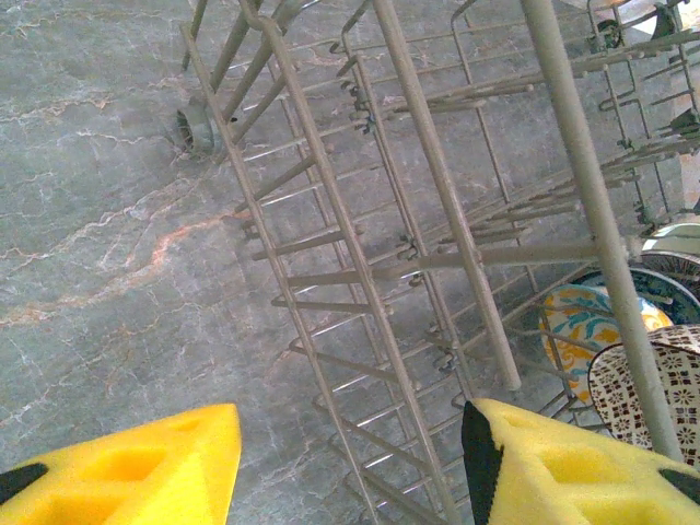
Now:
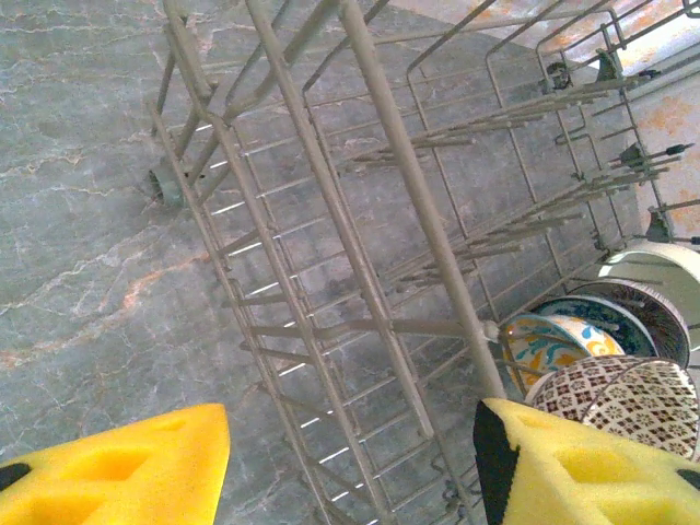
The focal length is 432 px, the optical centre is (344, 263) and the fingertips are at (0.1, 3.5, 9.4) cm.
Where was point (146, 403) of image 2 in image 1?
[173, 364]
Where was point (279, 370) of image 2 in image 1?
[315, 330]
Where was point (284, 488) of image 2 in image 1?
[314, 459]
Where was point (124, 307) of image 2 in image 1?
[151, 264]
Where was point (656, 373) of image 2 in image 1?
out of view
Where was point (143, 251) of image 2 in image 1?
[172, 204]
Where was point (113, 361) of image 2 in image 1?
[140, 319]
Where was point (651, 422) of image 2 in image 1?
out of view
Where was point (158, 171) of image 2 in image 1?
[188, 110]
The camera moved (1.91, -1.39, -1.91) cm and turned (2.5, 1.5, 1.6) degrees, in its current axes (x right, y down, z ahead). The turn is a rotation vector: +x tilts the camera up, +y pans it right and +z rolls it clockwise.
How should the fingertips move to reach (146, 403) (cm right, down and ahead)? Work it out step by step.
In image 1: (173, 364)
Lens distortion: small, but the parallax is too slight for a reliable depth
Depth by eye ≈ 28.1 cm
Right of the camera ≈ -13.1 cm
Down from the camera ≈ 9.2 cm
From the fingertips = (right, down, depth) - fingertips = (-13.1, 9.2, 28.1) - (0.1, 3.5, 9.4) = (-13.2, 5.7, 18.7) cm
If I closed now, would that point be between the fingertips? no
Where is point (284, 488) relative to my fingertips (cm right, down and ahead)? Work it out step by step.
In image 1: (314, 459)
Lens distortion: small
Without the rotation = (314, 459) rotated by (-2.5, -1.5, -1.6) degrees = (308, 484)
Shift in x = 308 - 284 = 24 px
Pixels from centre = 308 - 344 = -36 px
Depth = (focal length × move right - pixels from centre × move ahead) / shift = (432 × 1.91 - (-36) × (-1.91)) / 24 = (825.12 - 68.76) / 24 = 756.36 / 24 = 31.5 cm
Right of the camera ≈ -4.4 cm
Down from the camera ≈ 16.6 cm
From the fingertips = (right, down, depth) - fingertips = (-4.4, 16.6, 31.5) - (0.1, 3.5, 9.4) = (-4.5, 13.1, 22.1) cm
If I closed now, would that point be between the fingertips? no
